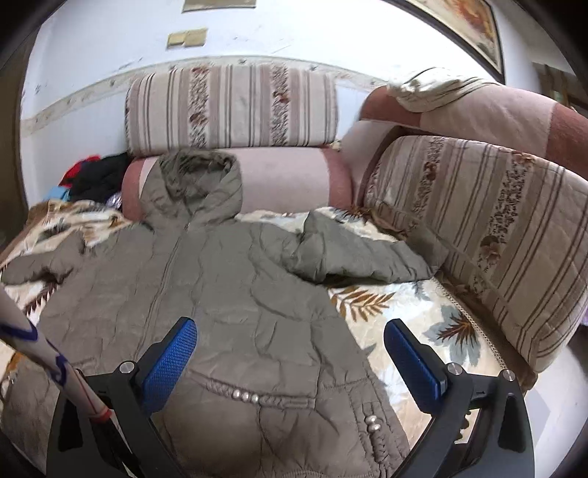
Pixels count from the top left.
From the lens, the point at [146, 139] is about 55.4 centimetres away.
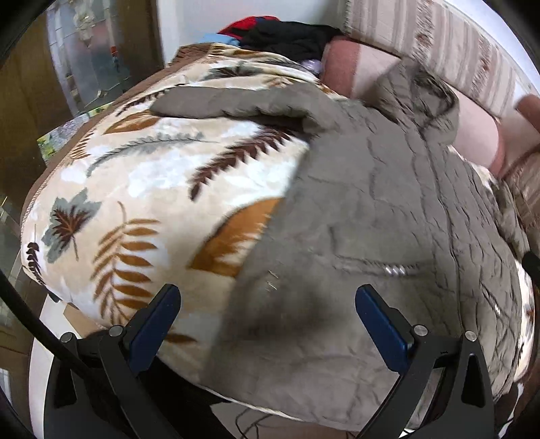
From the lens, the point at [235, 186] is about 26.2 centimetres away.
